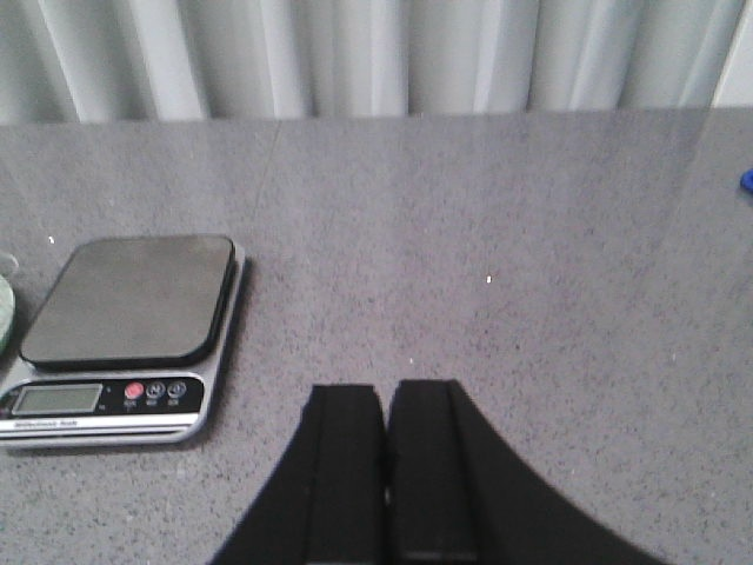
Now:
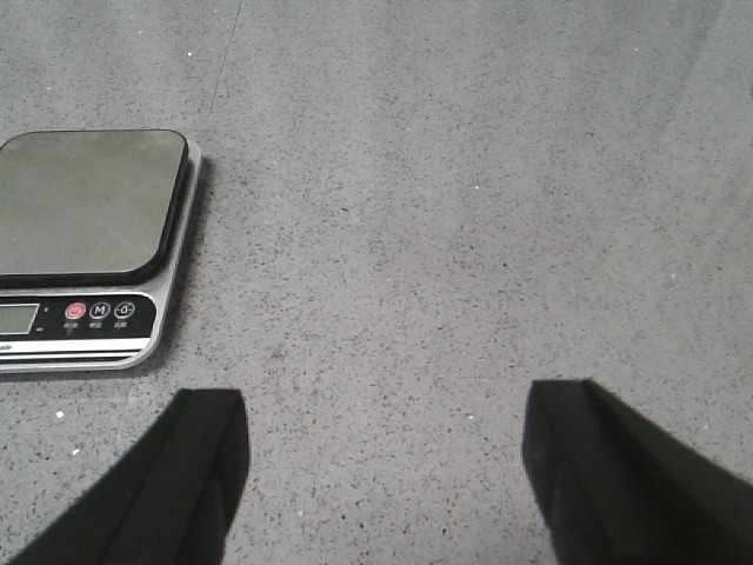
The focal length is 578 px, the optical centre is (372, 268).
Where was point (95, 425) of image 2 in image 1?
[147, 494]
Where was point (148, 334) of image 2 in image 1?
[198, 411]
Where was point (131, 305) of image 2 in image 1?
[182, 385]
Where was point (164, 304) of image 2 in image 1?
[211, 384]
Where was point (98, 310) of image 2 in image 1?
[153, 389]
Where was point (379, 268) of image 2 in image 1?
[402, 351]
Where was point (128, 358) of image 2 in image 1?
[180, 432]
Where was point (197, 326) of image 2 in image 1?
[239, 404]
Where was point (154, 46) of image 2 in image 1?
[204, 166]
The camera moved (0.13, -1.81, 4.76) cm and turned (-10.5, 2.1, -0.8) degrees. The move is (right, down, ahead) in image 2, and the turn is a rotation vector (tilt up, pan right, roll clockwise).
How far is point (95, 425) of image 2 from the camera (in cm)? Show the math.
In image 1: (147, 494)
Lens distortion: small
Without the rotation = (147, 494) rotated by (10.5, -2.1, 0.8) degrees = (132, 378)
Shift in y = 378 - 425 = -47 px
Pixels from centre = 378 - 268 = 110 px
Depth = (focal length × move down - pixels from centre × move ahead) / shift = (578 × (-1.81) - 110 × 4.76) / (-47) = (-1046.18 - 523.6) / (-47) = -1569.78 / (-47) = 33.4 cm
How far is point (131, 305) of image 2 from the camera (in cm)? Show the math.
In image 1: (182, 385)
Lens distortion: small
Without the rotation = (182, 385) rotated by (10.5, -2.1, 0.8) degrees = (161, 276)
Shift in x = 161 - 131 = 30 px
Pixels from centre = 161 - 372 = -211 px
Depth = (focal length × move right - pixels from centre × move ahead) / shift = (578 × 0.13 - (-211) × 4.76) / 30 = (75.14 - (-1004.36)) / 30 = 1079.5 / 30 = 36.0 cm
